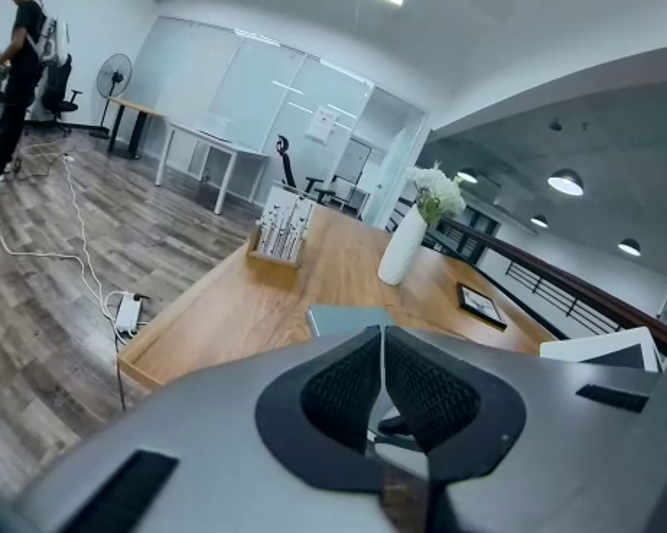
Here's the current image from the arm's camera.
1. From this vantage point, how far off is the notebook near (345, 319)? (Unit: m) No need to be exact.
0.3 m.
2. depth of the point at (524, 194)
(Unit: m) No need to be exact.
3.8 m.
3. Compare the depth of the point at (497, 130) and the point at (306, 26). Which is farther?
The point at (497, 130).
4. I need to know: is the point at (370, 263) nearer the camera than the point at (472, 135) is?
Yes.
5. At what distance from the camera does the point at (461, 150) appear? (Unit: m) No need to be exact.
4.0 m.
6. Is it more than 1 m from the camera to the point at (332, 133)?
Yes.
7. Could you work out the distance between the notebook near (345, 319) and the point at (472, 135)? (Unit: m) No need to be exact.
4.9 m.
